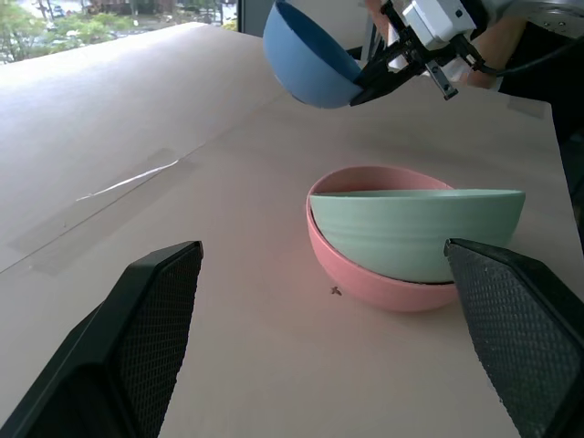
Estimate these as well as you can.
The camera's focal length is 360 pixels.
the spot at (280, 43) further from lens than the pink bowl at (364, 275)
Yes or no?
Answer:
yes
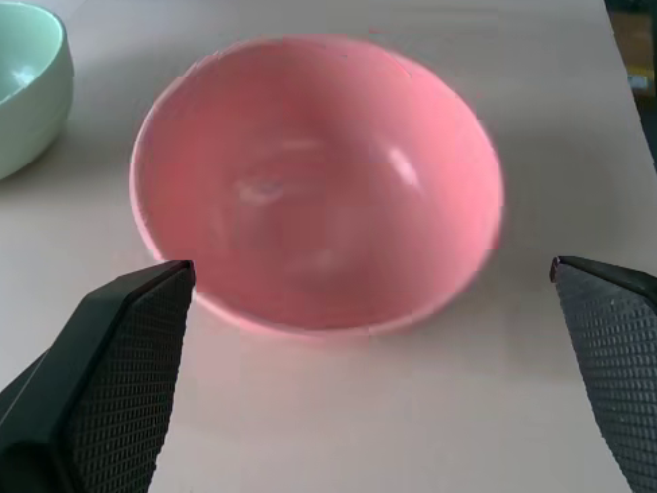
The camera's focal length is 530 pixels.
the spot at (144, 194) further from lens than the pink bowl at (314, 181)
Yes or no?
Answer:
no
